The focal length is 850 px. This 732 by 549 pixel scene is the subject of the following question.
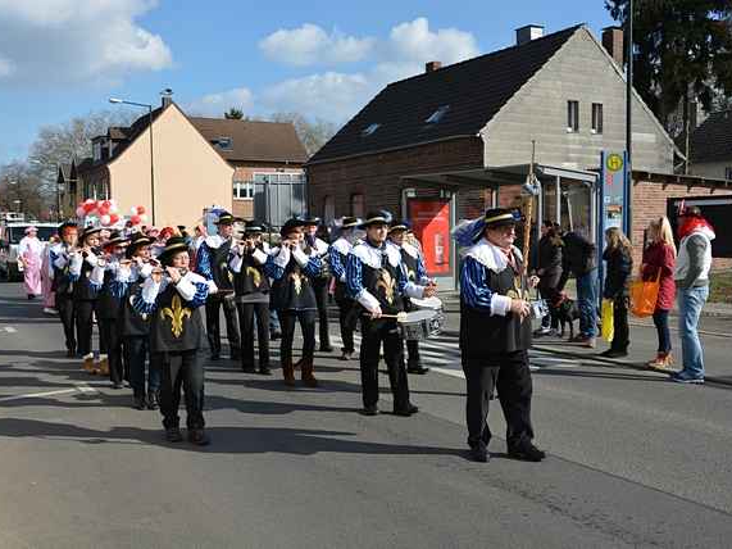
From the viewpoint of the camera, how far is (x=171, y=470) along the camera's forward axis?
6.17m

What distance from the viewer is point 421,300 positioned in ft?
25.9

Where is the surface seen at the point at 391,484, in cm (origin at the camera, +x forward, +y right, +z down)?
(574, 17, 142)

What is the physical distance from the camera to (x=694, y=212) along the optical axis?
373 inches

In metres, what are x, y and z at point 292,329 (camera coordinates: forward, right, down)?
(9.58, -0.83, 0.62)

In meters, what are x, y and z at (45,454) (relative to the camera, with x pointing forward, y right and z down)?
(6.67, -2.54, 1.43)

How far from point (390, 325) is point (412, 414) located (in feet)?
2.88

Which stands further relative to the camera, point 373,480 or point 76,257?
point 76,257

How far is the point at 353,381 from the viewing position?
9.77m

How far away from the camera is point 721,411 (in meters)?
7.91

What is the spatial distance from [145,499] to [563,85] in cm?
3050

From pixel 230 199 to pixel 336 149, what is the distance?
27.0 m

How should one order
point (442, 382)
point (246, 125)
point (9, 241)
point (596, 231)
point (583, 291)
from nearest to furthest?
1. point (442, 382)
2. point (583, 291)
3. point (596, 231)
4. point (9, 241)
5. point (246, 125)

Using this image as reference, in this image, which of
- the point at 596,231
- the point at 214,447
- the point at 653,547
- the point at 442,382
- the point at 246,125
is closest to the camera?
the point at 653,547

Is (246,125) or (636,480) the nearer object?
(636,480)

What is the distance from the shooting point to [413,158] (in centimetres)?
3318

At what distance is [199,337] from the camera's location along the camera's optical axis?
6.96m

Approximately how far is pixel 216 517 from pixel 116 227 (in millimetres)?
8616

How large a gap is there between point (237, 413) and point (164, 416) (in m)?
1.10

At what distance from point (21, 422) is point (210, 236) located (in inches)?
183

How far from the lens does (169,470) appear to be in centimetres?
617

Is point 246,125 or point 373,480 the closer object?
point 373,480

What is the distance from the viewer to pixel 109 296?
9577mm
